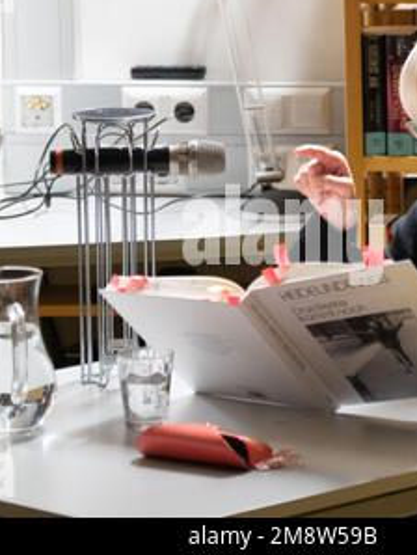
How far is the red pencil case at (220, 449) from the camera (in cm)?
272.6
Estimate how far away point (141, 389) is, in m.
2.913
